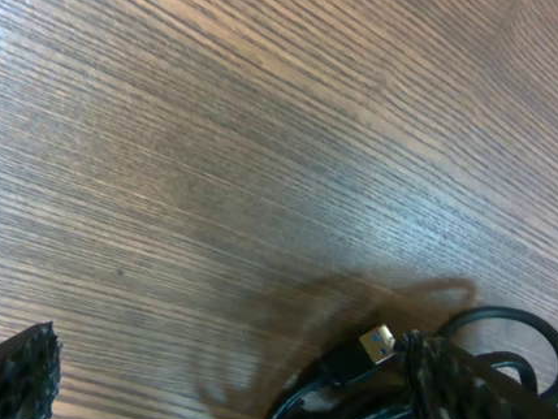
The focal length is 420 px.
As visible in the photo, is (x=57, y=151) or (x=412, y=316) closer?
(x=57, y=151)

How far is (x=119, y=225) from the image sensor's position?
138mm

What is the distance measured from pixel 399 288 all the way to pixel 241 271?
0.248 ft

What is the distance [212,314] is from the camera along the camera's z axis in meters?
0.161

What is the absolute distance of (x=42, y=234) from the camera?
0.425 ft

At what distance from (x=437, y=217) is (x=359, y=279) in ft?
0.141

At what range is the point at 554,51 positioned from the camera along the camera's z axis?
0.607ft

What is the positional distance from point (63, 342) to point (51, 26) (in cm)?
10.4

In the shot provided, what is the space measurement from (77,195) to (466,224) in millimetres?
162

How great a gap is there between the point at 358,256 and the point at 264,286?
4.2cm

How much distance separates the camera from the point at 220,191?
5.82 inches

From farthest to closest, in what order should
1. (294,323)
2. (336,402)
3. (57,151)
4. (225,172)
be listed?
1. (336,402)
2. (294,323)
3. (225,172)
4. (57,151)

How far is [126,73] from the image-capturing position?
0.410ft

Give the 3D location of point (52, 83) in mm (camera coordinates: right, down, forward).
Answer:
(-67, -37, 118)

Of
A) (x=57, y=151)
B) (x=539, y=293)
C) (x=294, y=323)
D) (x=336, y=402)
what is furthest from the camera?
(x=539, y=293)

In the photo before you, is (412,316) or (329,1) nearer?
(329,1)

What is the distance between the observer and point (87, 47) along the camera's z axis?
11.9 cm

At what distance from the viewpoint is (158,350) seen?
0.157 metres

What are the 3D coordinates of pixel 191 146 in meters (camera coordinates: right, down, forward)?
(-0.029, -0.021, 0.139)

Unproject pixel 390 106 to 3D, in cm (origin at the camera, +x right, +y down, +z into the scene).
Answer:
(4.2, -3.9, 16.3)

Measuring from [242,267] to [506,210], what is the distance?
127 mm

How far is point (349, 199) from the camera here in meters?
0.169
